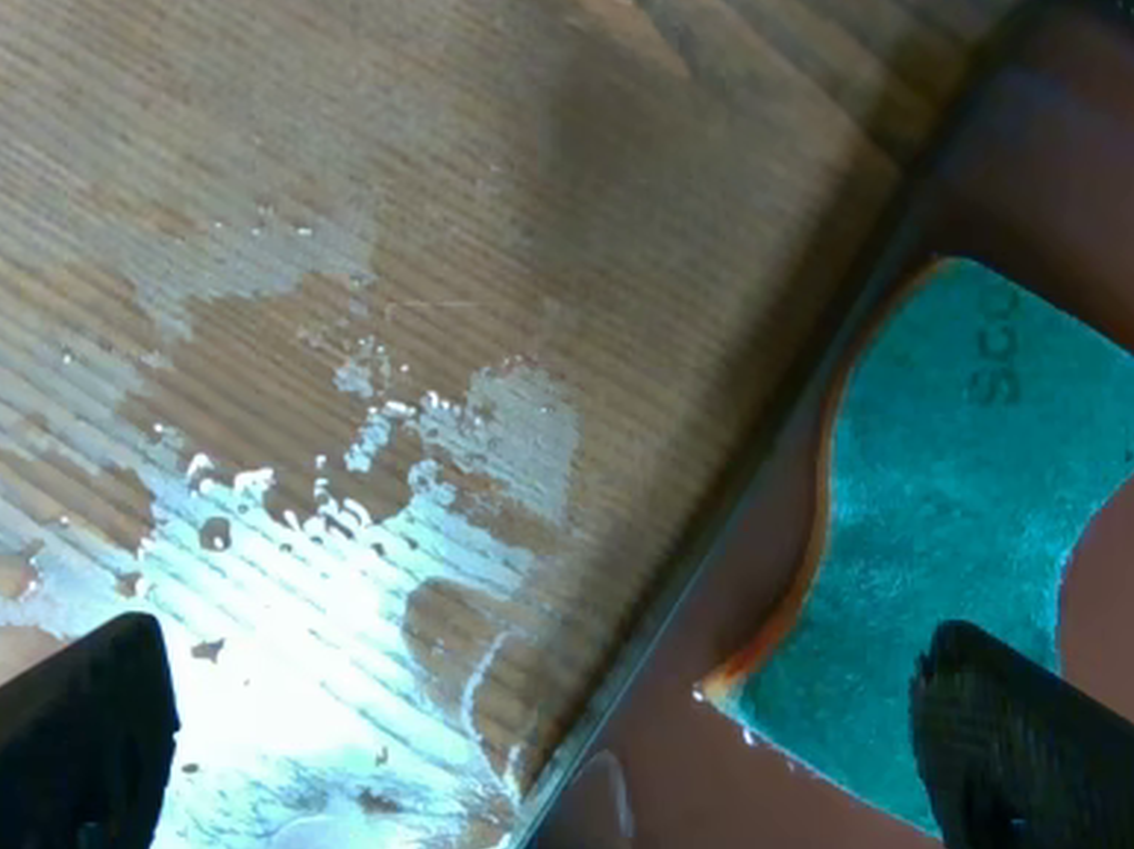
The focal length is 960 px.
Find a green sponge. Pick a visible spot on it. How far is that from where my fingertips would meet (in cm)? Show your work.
Where the fingertips would meet: at (536, 671), depth: about 9.5 cm
Green sponge: at (997, 415), depth: about 20.6 cm
Ahead = object depth - fingertip depth = 20.6 - 9.5 = 11.1 cm
Right of the fingertips: about 9.9 cm
Down from the fingertips: about -1.6 cm
Distance = sqrt(ahead^2 + right^2 + down^2) = sqrt(11.1^2 + 9.9^2 + (-1.6)^2) = 15.0 cm
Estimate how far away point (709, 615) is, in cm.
23.8
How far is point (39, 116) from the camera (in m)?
0.234
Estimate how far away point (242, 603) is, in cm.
23.9
